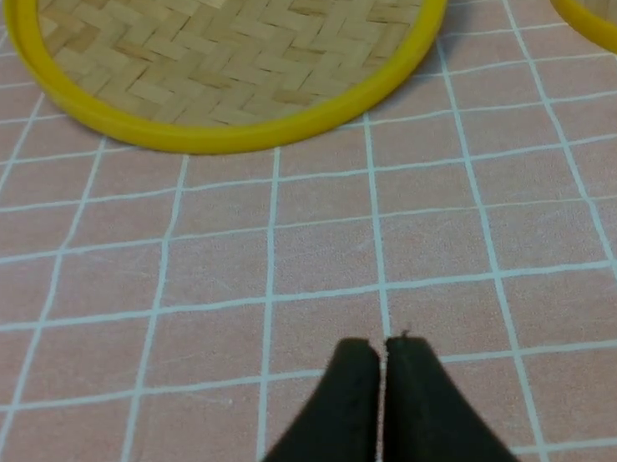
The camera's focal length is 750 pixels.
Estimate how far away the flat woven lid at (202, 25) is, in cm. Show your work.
Physical span ≈ 24.5 cm
Opposite edges: (7, 25), (441, 25)
Span in the image = 441 − 7 = 434 px
Depth = focal length × physical span ÷ span in the image = 750 × 24.5 ÷ 434 = 42.3 cm
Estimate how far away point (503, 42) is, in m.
0.447
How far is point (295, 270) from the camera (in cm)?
32.4
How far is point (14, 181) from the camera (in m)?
0.390
